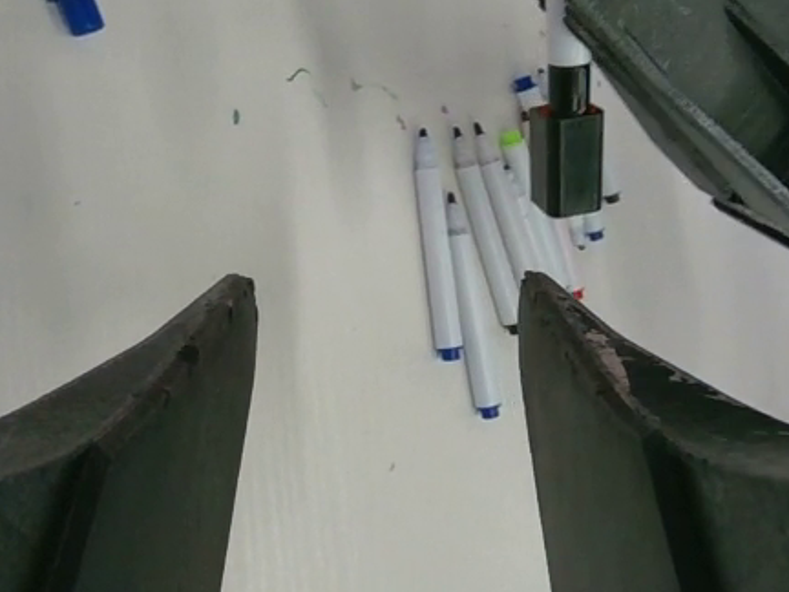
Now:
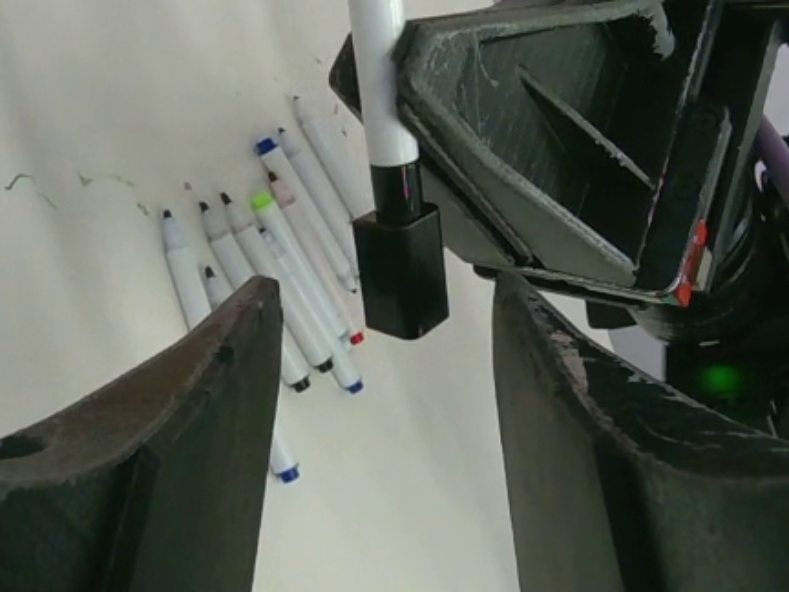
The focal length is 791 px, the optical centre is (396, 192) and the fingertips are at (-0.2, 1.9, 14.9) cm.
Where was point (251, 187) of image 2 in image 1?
[503, 122]
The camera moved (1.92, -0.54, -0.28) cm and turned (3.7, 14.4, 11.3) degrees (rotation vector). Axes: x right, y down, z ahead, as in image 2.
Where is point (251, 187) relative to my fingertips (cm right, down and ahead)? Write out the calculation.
Match in image 1: (503, 122)
Lens distortion: small
Corrected for the turn = (503, 122) rotated by (-3.7, -14.4, -11.3) degrees = (294, 173)
Disparity in x = 294 - 251 = 43 px
Pixels from centre = 294 - 396 = -102 px
Depth = (focal length · move right - pixels from centre · move ahead) / disparity = (791 · 1.92 - (-102) · (-0.28)) / 43 = (1518.72 - 28.56) / 43 = 1490.16 / 43 = 34.7 cm
Right of the camera = (x - centre x) · depth / focal length = (251 - 396) · 34.7 / 791 = -6.4 cm
Down from the camera = (y - centre y) · depth / focal length = (187 - 192) · 34.7 / 791 = -0.2 cm
From the fingertips = (right, down, depth) - fingertips = (-6.4, -0.2, 34.7) - (-0.2, 1.9, 14.9) = (-6.2, -2.1, 19.8) cm
Is that point where the fingertips would close? no
